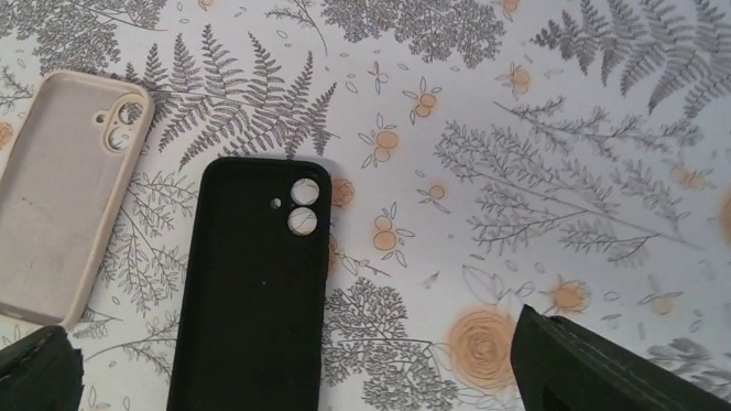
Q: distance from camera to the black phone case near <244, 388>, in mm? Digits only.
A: 247
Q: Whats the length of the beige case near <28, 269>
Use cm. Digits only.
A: 15.3
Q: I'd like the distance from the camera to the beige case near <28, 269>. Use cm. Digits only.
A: 27.2
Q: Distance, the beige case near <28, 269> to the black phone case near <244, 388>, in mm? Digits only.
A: 143
